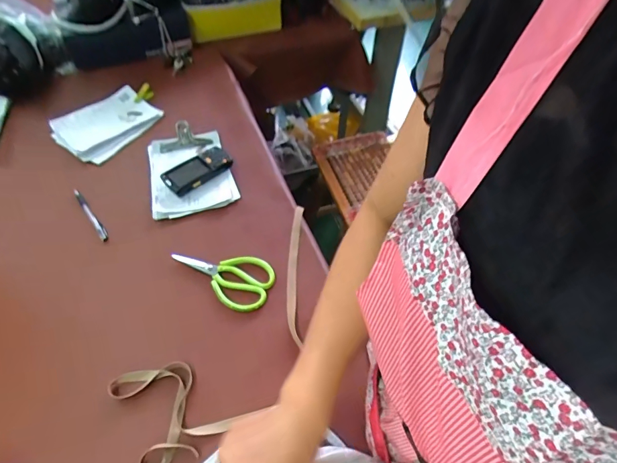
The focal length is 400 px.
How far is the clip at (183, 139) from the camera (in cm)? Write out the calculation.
Edge pixels: (159, 150), (213, 141)
True size ≈ 12.3 cm
Size in pixels = √((213 − 159)² + (150 − 141)²) = 55 px
Depth = focal length × true size / size in pixels = 400 × 12.3 / 55 = 89.5 cm
